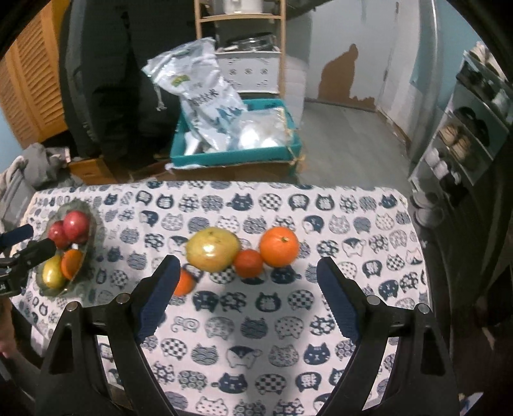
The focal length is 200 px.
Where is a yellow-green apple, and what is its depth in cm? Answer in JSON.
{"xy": [212, 249], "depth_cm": 26.3}
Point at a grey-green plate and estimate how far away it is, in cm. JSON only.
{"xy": [93, 220], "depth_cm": 33.0}
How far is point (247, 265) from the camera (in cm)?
27.4
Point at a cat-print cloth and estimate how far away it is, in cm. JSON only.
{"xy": [256, 335], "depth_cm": 24.2}
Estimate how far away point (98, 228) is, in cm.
33.9
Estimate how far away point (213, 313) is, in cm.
26.5
